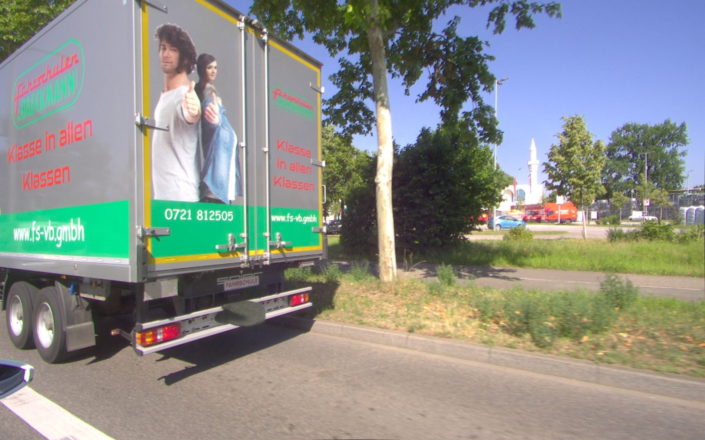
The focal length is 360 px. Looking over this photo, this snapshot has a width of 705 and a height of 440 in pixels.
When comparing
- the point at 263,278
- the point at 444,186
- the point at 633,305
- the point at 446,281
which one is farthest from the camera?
the point at 444,186

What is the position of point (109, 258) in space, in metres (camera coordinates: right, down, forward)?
(-2.20, 0.28, 3.27)

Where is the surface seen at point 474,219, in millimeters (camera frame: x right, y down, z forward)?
(5298, -296, 15703)

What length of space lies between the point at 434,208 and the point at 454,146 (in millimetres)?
2827

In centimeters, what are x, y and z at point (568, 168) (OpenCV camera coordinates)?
(1064, -280, 1782)

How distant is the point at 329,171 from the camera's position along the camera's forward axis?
4.99 metres

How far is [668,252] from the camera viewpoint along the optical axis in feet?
34.4

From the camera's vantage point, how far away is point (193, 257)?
315 centimetres

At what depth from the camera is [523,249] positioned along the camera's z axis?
13975mm

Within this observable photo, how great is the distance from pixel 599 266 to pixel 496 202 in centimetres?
502

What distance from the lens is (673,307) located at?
5911 millimetres

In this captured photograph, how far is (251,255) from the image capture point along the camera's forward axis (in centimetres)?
375

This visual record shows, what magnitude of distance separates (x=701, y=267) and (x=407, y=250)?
817cm

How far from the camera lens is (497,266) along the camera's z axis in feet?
38.0

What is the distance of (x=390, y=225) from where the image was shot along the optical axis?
269 inches

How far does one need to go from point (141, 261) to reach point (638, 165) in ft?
334

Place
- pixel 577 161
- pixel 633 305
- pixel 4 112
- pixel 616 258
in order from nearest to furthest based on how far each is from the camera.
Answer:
pixel 4 112 → pixel 633 305 → pixel 616 258 → pixel 577 161

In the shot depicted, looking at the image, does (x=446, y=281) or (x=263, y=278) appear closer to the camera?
(x=263, y=278)

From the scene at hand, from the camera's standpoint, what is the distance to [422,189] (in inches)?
515

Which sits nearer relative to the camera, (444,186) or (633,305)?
(633,305)

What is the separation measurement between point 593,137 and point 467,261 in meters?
11.5

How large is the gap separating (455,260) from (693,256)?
6.43 m
